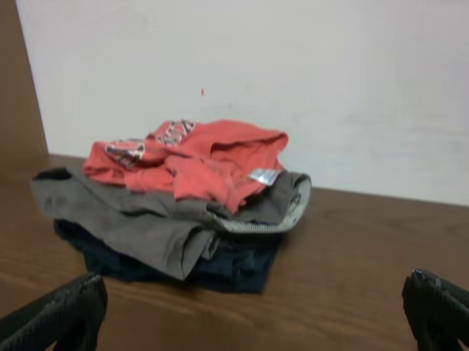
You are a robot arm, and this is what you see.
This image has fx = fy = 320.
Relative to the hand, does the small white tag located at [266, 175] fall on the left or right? With respect to the fingers, the small white tag located at [266, 175] is located on the right.
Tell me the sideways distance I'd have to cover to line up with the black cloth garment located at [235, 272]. Measured sideways from the fingers, the position of the black cloth garment located at [235, 272] is 2.2 cm left.
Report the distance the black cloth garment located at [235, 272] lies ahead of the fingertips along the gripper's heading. Looking down the gripper's axis, the fingertips are behind the black cloth garment located at [235, 272] by 19.2 cm.
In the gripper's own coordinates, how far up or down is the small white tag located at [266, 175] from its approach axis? The TCP, moving up or down in the end effector's frame to center on the small white tag located at [266, 175], needs to go 10.8 cm down.
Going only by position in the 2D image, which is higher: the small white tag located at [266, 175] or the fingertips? In the 2D image, the small white tag located at [266, 175] appears higher than the fingertips.
